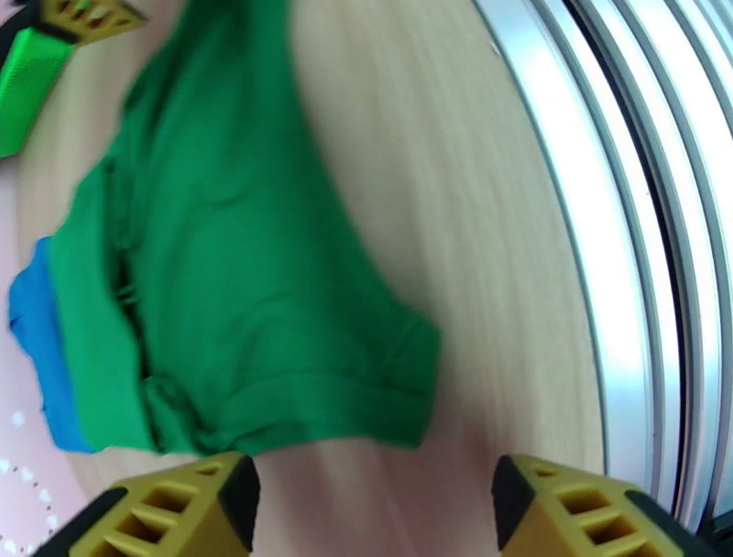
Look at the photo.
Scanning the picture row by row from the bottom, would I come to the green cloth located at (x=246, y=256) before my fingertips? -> no
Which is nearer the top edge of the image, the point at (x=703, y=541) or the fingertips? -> the fingertips
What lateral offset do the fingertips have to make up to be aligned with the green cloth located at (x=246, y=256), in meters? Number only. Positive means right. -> -0.060
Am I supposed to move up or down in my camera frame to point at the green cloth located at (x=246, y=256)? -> up
